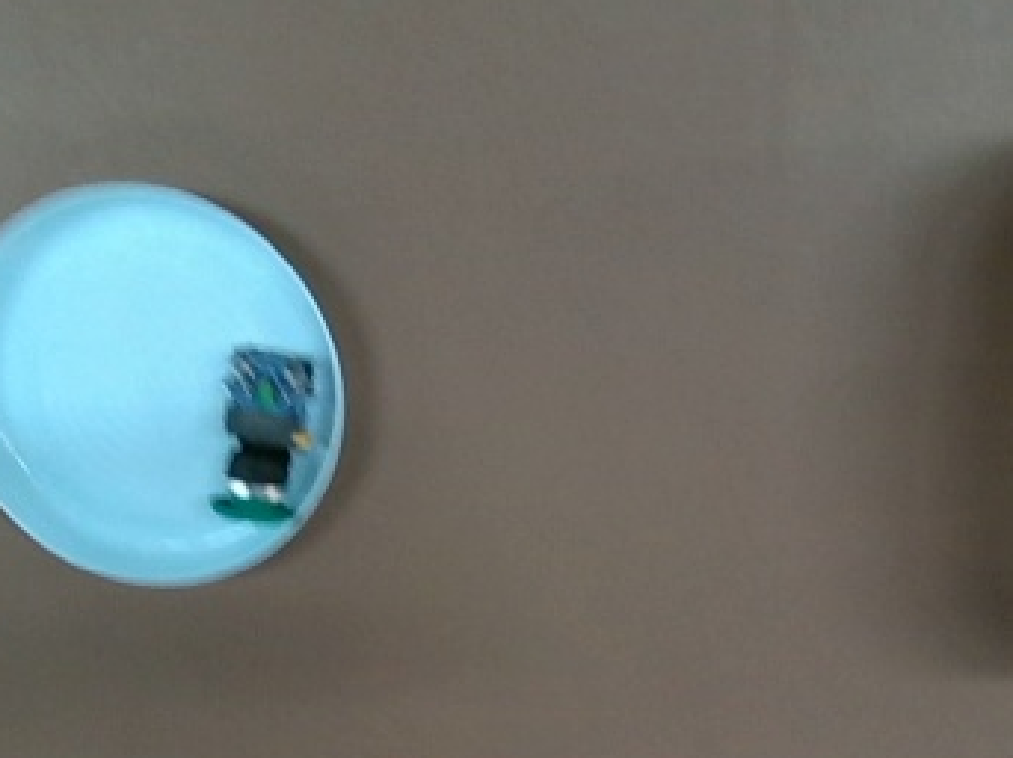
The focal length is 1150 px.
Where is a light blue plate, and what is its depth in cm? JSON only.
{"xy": [105, 309], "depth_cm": 53.8}
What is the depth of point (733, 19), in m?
0.49
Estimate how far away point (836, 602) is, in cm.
56.5
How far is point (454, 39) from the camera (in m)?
0.50
